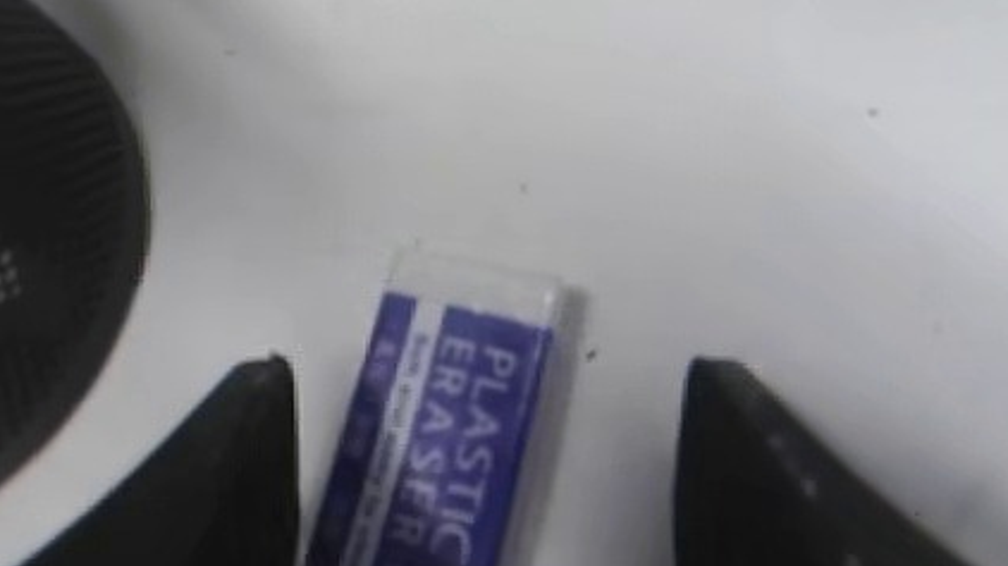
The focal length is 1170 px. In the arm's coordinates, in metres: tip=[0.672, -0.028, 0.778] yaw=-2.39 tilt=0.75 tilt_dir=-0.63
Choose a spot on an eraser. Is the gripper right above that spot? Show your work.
Eraser: at (431, 502)
Where the gripper would land: (483, 474)
Offset right in the image ≈ -0.005 m
Offset up in the image ≈ -0.002 m
Image right, in the arm's axes = (cos(yaw), sin(yaw)) = (cos(-2.39), sin(-2.39)) = (-0.731, -0.683)
Image up, in the arm's axes = (-sin(yaw), cos(yaw)) = (0.683, -0.731)
Move = offset right × image right + offset up × image up = -0.005 × (-0.731, -0.683) + (-0.002) × (0.683, -0.731) = (0.002, 0.005) m
Goal = tip + move = (0.672, -0.028) + (0.002, 0.005) = (0.674, -0.023) m
Length of the move = √(0.002² + 0.005²) = 0.005 m
Lined up (within 0.02 m)? 0.005 < 0.02, so yes
